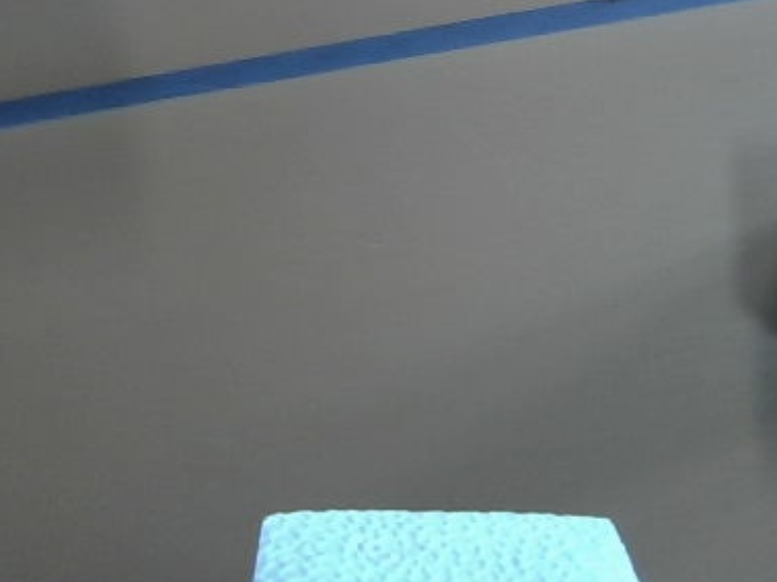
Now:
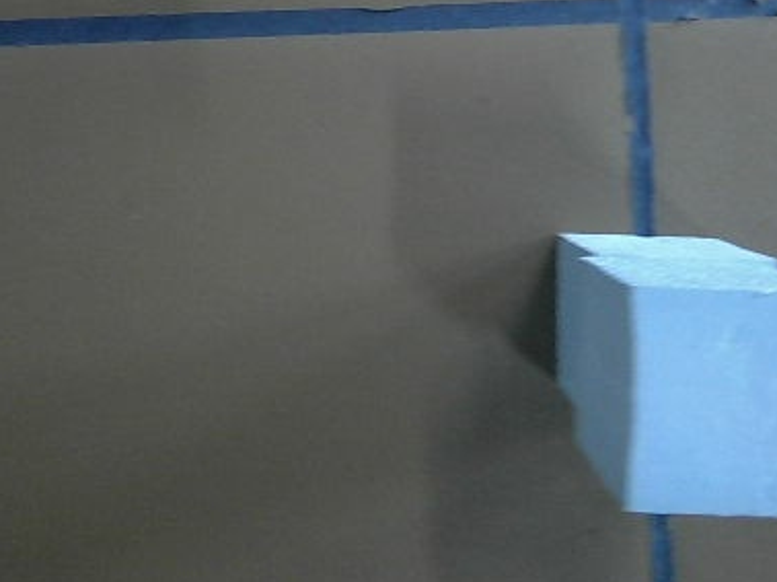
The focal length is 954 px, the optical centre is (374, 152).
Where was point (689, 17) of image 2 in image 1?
out of view
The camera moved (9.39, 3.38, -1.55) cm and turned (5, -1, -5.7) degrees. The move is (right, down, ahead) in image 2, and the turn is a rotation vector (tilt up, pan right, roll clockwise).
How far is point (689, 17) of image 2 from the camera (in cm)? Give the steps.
Match in image 1: out of view, so can't triangulate
Depth ≈ 35.7 cm
